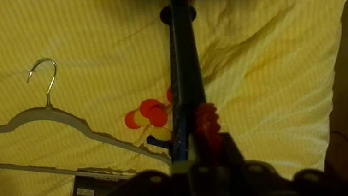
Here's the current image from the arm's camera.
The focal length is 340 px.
- What is the direct line distance between point (297, 37) and the chip located at (157, 117)? (in centimeters)
- ~22.3 cm.
- Seen from the camera, which is farther off, the chip located at (157, 117) or point (233, 37)?
- The chip located at (157, 117).
- Point (166, 141) vs point (164, 43), which is nearer the lens?
- Point (164, 43).
- Is point (15, 50) at less than 100 cm from the camera? Answer yes or no.
- Yes.
